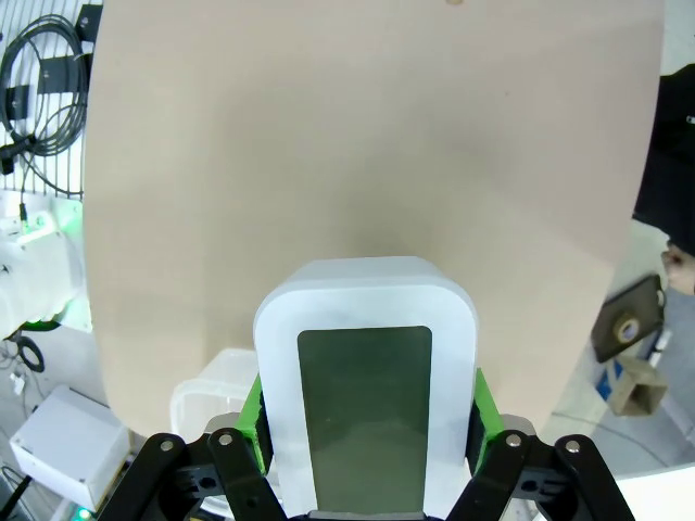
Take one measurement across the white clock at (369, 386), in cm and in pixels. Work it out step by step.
Actual span ≈ 6.1 cm
Edge pixels: (262, 385), (473, 388)
Apparent span = √((473 - 262)² + (388 - 385)²) = 211 px
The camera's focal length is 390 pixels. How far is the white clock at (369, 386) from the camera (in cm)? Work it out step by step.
Depth = focal length · actual span / apparent span = 390 · 6.1 / 211 = 11.3 cm
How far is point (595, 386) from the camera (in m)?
1.477
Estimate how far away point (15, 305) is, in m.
0.409
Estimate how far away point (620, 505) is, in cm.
6.1
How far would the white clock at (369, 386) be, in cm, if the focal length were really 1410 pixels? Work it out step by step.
Depth = focal length · actual span / apparent span = 1410 · 6.1 / 211 = 40.8 cm
